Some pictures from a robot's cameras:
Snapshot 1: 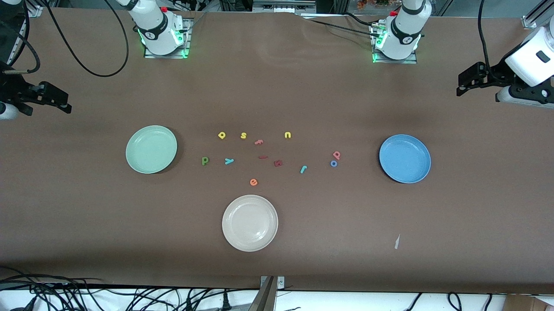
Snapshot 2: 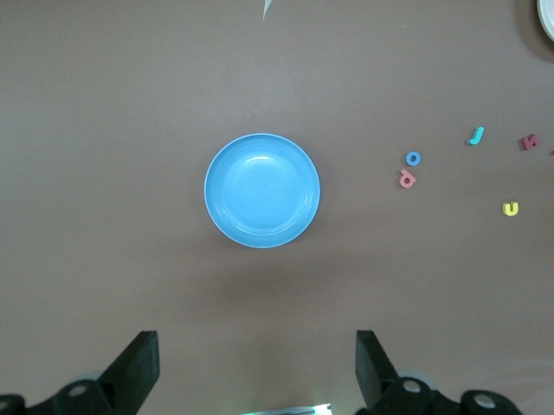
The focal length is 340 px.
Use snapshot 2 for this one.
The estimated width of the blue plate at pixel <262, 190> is 20cm.
